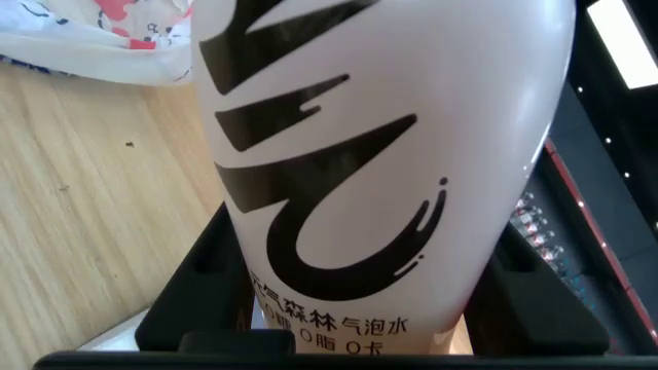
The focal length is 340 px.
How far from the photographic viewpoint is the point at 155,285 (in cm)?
20.6

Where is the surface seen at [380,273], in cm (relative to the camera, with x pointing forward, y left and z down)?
(6.8, -1.1, 1.8)

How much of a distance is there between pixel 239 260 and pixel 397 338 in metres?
0.042

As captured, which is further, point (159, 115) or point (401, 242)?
point (159, 115)

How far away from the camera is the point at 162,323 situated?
2.61 inches

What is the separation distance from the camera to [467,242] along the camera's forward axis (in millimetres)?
67

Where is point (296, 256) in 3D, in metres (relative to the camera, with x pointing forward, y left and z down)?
(0.069, 0.006, 0.014)

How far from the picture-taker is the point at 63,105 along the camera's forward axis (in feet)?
0.699

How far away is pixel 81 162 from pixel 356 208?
0.211 metres

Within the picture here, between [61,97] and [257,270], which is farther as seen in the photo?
[61,97]

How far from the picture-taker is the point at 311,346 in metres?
0.083

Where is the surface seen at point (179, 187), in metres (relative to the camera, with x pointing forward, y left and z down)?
(0.266, 0.117, 0.002)

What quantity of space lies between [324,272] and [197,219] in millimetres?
222

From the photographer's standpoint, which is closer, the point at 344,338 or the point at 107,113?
the point at 344,338

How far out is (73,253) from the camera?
175 mm

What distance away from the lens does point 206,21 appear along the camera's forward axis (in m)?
0.055

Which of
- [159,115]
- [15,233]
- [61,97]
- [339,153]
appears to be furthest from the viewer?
[159,115]

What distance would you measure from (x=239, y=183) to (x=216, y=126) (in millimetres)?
12

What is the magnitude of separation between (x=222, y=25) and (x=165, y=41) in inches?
8.51

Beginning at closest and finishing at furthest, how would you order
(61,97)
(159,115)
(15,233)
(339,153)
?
1. (339,153)
2. (15,233)
3. (61,97)
4. (159,115)

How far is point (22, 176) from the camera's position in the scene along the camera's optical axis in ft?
0.565

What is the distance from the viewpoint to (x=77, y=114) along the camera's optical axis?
0.219 metres

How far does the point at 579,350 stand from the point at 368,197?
0.163 ft
